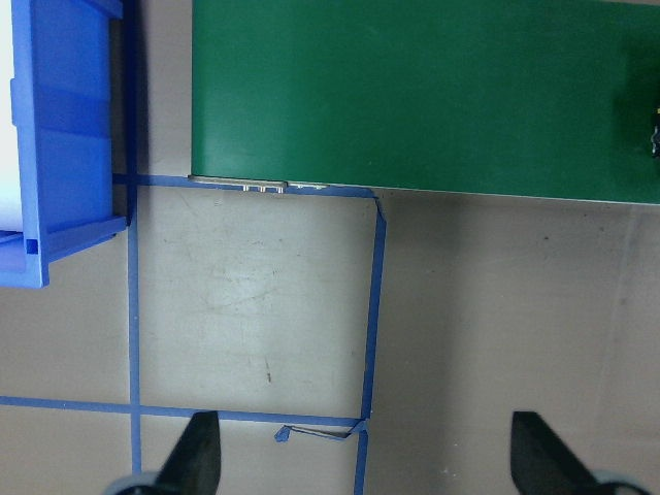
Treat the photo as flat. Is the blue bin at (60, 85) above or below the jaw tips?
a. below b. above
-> b
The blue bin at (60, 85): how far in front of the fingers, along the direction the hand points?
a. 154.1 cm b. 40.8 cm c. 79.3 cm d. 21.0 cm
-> d
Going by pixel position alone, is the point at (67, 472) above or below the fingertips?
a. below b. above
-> a
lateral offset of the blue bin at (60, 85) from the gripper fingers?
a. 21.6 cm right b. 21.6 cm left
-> b
